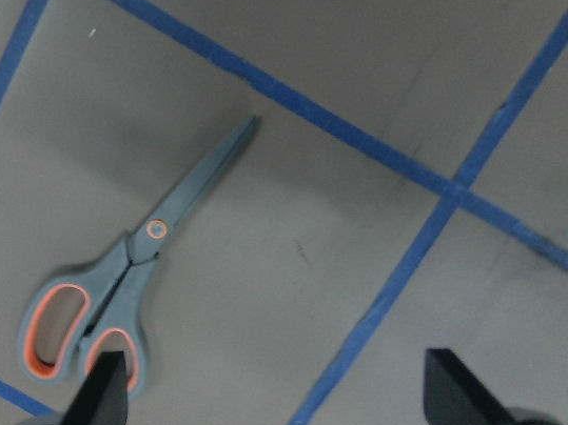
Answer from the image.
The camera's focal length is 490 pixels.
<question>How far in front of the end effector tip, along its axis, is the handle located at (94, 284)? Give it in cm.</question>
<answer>Still 12 cm.</answer>
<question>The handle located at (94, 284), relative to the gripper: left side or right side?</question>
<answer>Left for the handle located at (94, 284).</answer>
